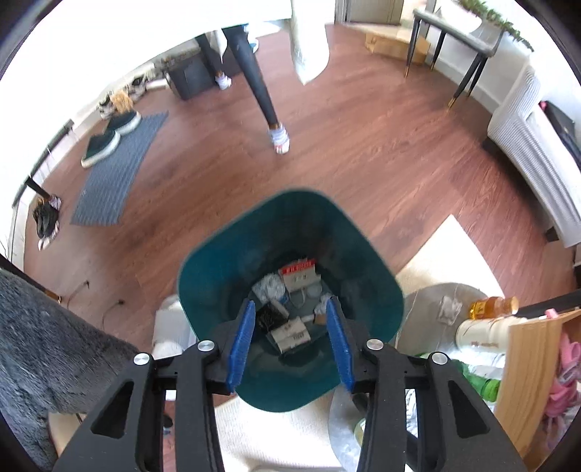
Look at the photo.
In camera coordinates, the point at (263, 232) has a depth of 329 millimeters.
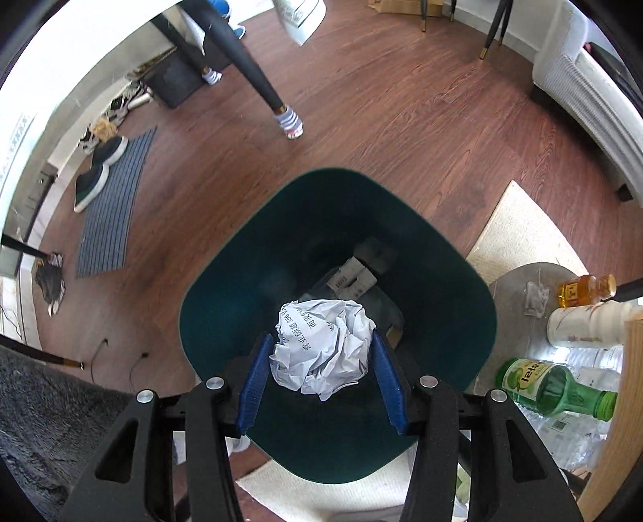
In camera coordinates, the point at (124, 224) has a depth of 587 millimeters.
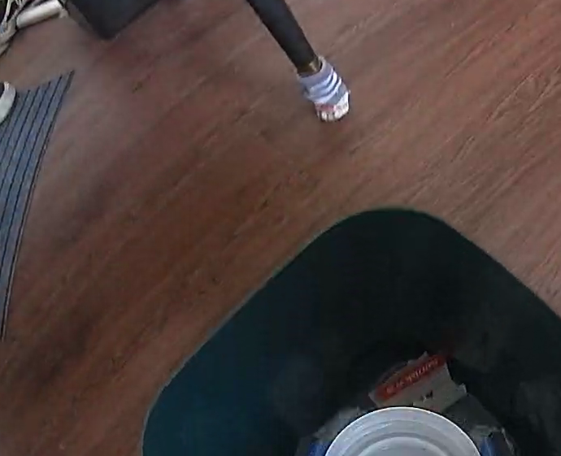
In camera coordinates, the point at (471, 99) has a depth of 631 millimeters.
